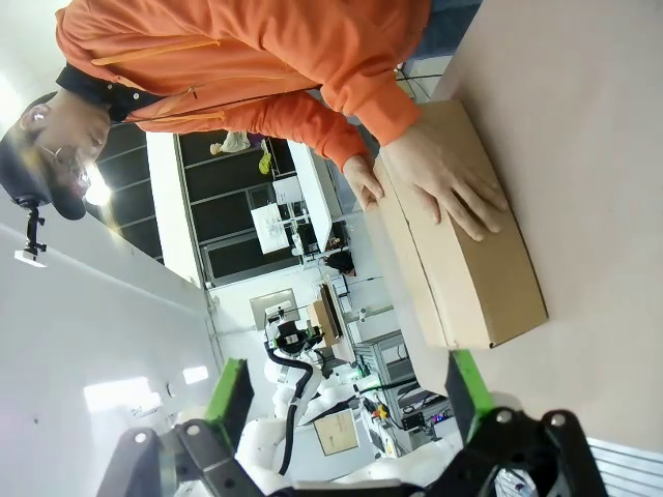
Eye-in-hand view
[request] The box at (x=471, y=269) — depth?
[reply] 0.456 meters
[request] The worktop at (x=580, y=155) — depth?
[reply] 0.329 meters
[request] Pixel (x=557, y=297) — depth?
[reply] 0.426 meters
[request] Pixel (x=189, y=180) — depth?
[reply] 5.678 meters
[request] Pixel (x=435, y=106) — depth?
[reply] 0.496 meters
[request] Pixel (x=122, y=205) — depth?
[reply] 4.862 meters
